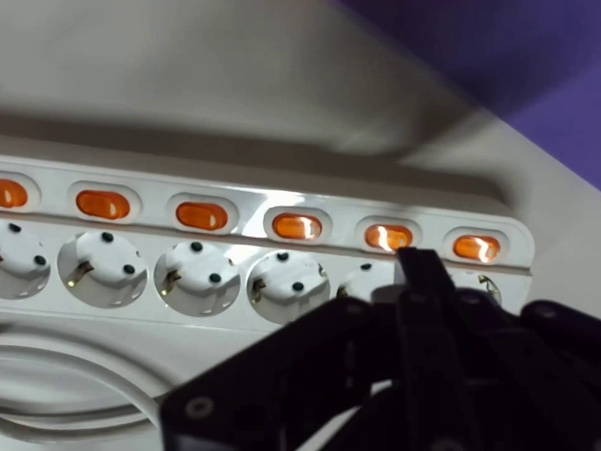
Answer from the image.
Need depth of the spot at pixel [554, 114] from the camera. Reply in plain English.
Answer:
Approximately 227 millimeters.
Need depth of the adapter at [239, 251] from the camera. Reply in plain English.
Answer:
Approximately 215 millimeters.
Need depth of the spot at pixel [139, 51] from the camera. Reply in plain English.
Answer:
Approximately 222 millimeters.
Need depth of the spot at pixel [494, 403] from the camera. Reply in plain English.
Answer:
Approximately 88 millimeters.
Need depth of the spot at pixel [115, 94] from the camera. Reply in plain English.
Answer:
Approximately 230 millimeters.
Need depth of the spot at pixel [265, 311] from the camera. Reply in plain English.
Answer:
Approximately 233 millimeters.
